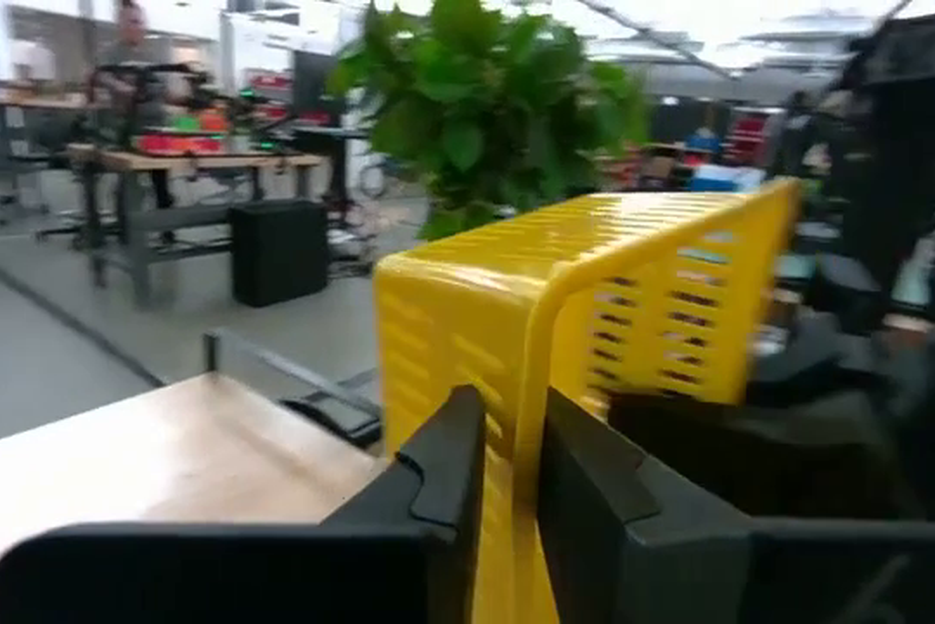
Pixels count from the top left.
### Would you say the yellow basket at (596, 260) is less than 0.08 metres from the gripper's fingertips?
yes

